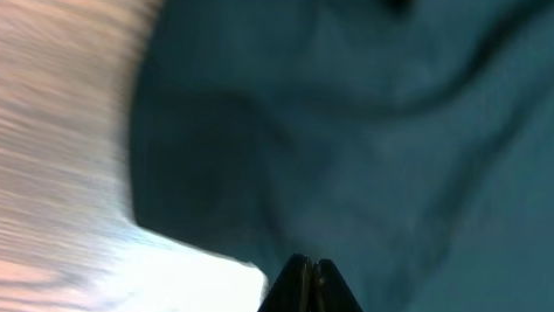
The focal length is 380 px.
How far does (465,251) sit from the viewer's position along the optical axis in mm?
227

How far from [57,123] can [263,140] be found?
9.9cm

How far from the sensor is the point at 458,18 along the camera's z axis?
0.181 metres

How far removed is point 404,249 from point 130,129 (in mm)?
169

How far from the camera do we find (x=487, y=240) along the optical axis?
224 millimetres

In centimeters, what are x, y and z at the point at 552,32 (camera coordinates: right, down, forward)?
(14.5, -6.5, 18.3)

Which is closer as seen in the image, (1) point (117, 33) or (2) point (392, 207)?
(1) point (117, 33)

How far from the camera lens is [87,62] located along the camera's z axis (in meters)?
0.182

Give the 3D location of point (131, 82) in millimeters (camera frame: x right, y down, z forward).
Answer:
(-69, -35, 186)

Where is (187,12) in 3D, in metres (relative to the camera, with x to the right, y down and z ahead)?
(-0.040, -0.066, 0.175)

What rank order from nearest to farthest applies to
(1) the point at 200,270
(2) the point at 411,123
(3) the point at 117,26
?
(3) the point at 117,26 < (2) the point at 411,123 < (1) the point at 200,270

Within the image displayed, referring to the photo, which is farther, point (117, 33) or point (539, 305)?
point (539, 305)

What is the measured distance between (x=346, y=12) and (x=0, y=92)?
166 mm

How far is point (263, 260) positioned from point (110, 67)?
0.131m

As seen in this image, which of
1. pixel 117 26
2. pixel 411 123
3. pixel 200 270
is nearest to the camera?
pixel 117 26

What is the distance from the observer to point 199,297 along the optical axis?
23.5cm

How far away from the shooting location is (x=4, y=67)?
182 millimetres

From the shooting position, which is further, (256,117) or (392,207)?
(392,207)

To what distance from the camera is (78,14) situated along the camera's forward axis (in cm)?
17.4

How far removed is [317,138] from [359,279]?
0.317 feet

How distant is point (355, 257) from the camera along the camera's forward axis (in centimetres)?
22.8

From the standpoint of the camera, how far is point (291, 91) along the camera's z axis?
0.629 ft

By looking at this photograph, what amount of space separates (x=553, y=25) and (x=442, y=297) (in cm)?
17.4
